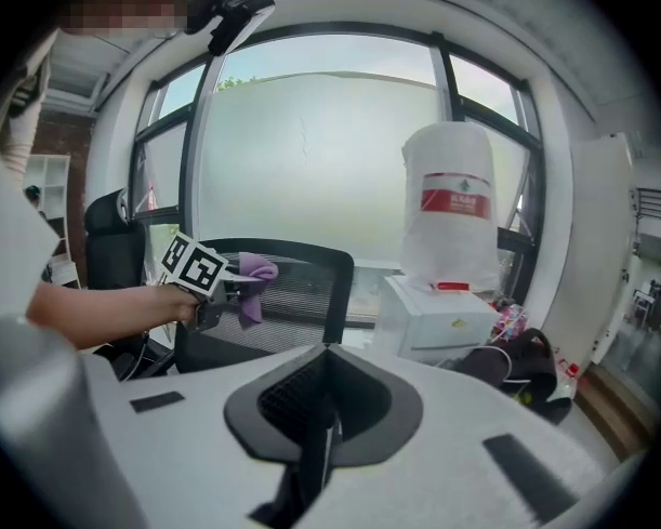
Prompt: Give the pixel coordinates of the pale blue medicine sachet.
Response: pale blue medicine sachet not found

Prompt: Locate a wrapped roll with one point.
Response: [451, 203]

Prompt: Find the cloth and give the pixel.
Response: [253, 262]

Prompt: Locate a white box and estimate the distance from the camera (metres).
Response: [434, 313], 0.35m

